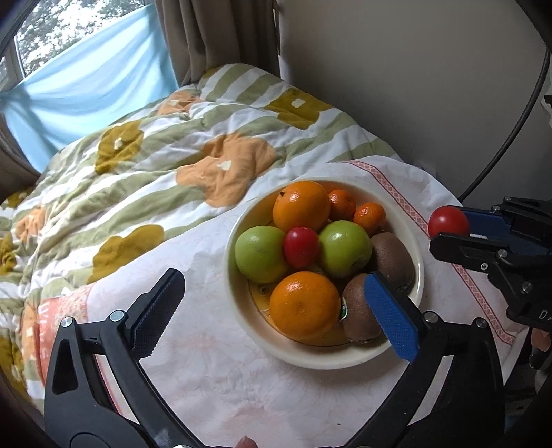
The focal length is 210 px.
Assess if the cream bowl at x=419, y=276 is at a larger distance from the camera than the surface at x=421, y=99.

No.

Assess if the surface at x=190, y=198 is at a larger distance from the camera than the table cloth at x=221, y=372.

Yes.

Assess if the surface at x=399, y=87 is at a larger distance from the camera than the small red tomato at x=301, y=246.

Yes.

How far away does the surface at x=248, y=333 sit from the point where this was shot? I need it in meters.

0.150 meters.

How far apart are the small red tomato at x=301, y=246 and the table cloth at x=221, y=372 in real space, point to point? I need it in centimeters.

14.5 centimeters.

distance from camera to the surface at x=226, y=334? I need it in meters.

0.177 meters.

